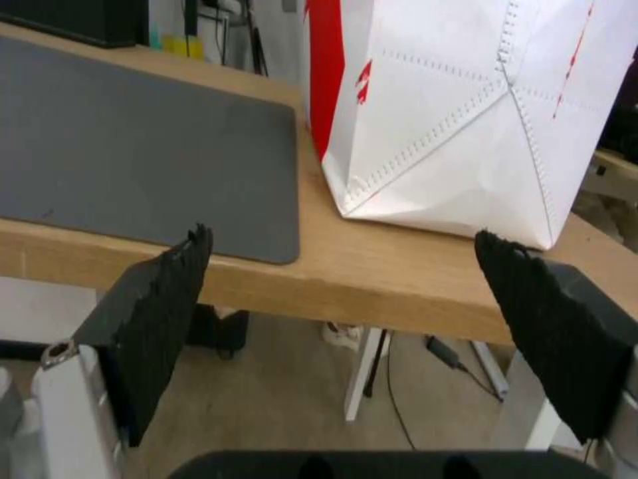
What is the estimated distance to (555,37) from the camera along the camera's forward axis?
0.711 feet

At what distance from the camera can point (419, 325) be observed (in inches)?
7.52

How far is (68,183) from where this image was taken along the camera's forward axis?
21.1cm

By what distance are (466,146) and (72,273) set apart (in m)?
0.26

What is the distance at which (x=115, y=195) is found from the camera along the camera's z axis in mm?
211

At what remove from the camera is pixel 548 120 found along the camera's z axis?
0.761ft

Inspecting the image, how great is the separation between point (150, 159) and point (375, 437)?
997 mm

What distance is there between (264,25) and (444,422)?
7.630ft

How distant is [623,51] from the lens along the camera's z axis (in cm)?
22.7

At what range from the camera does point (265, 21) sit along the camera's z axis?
8.081 feet

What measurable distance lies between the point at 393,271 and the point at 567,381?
118 millimetres

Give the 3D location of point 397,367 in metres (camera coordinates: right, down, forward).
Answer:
(0.313, 0.383, 1.297)

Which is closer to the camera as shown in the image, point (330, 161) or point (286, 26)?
point (330, 161)

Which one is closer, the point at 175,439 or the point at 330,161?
the point at 330,161

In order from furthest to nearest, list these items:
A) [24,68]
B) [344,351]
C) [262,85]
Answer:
[344,351] > [262,85] > [24,68]

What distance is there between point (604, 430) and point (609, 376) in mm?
11

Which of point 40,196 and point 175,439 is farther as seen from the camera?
point 175,439

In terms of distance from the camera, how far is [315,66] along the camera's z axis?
265 millimetres

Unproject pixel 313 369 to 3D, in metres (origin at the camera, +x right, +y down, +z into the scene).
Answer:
(-0.020, 0.356, 1.189)

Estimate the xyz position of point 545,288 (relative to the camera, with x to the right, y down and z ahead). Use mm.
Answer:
(65, 10, 92)

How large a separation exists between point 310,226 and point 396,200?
2.62 inches

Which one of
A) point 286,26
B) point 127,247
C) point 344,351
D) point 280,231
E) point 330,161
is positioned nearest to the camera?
point 127,247

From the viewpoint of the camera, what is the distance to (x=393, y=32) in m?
0.21
